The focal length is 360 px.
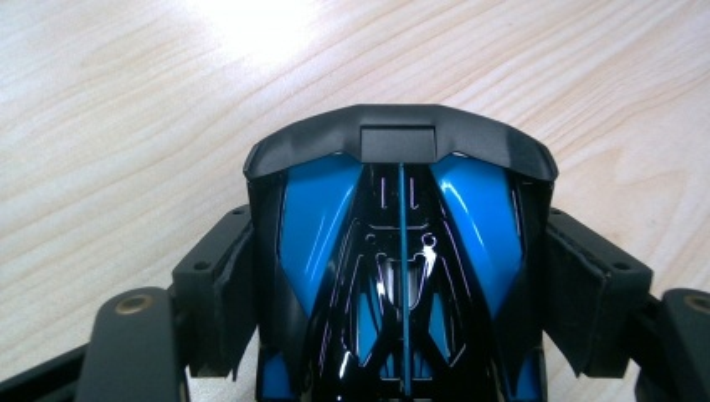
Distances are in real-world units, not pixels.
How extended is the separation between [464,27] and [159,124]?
14.0 cm

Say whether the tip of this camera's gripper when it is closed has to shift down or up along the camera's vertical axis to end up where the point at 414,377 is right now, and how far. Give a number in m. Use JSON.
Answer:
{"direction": "down", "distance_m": 0.029}

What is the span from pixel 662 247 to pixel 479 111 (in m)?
0.08

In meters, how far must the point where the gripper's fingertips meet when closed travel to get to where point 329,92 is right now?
0.07

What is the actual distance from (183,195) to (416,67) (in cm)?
10.8

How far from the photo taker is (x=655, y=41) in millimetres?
167

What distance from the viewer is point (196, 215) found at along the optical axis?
0.13 meters

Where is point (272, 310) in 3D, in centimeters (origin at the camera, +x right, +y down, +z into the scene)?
(-1.7, 2.3, 7.6)

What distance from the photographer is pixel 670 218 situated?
13.1 centimetres

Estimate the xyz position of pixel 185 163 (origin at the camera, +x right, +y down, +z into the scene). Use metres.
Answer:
(-0.064, -0.014, 0.137)

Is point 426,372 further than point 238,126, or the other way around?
point 238,126

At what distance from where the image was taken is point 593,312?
63 mm

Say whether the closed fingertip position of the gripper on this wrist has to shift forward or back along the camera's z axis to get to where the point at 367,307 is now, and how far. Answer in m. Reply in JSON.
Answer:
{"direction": "back", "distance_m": 0.039}

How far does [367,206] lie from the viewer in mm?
74

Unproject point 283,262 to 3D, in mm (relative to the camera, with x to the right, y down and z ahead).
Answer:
(-15, 13, 75)

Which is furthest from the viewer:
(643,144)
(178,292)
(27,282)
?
(643,144)

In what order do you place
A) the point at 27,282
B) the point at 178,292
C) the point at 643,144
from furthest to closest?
the point at 643,144 → the point at 27,282 → the point at 178,292

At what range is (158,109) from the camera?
146 mm

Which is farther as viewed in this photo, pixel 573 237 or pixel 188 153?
pixel 188 153

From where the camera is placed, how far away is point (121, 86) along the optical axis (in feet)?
0.49

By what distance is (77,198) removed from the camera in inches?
5.12

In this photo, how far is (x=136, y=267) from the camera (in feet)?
0.40

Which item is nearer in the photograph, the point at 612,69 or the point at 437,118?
the point at 437,118

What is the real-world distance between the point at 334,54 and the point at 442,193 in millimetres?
111

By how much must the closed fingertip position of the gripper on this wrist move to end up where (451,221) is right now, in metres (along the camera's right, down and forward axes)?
(0.009, -0.003, -0.041)

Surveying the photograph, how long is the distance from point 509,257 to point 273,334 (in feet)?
0.17

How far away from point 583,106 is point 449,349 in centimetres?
12.9
